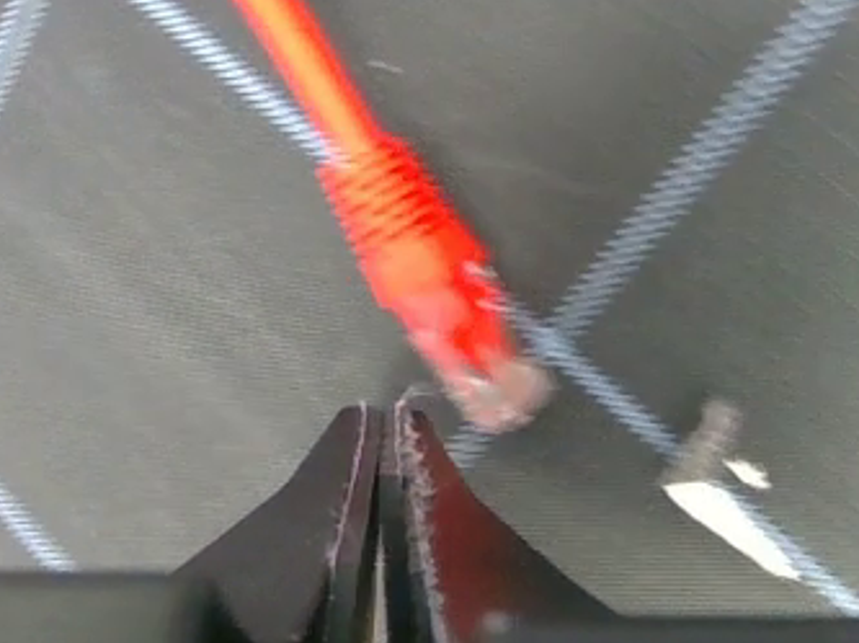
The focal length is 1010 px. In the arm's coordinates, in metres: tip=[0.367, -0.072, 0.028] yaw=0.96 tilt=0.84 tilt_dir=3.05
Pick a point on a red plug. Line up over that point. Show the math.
Red plug: at (424, 264)
Where the gripper would land: (417, 417)
Offset right in the picture ≈ 0.007 m
Offset up in the picture ≈ 0.026 m
Picture right, in the arm's axes = (cos(yaw), sin(yaw)) = (cos(0.96), sin(0.96)) = (0.574, 0.819)
Picture up, in the arm's axes = (-sin(yaw), cos(yaw)) = (-0.819, 0.574)
Move = offset right * picture right + offset up * picture up = 0.007 * (0.574, 0.819) + 0.026 * (-0.819, 0.574) = (-0.017, 0.021) m
Goal = tip + move = (0.367, -0.072) + (-0.017, 0.021) = (0.350, -0.051) m
Distance to move = sqrt((-0.017)^2 + 0.021^2) = 0.027 m
Lined up to begin with (within 0.02 m)? 0.027 >= 0.02, so no
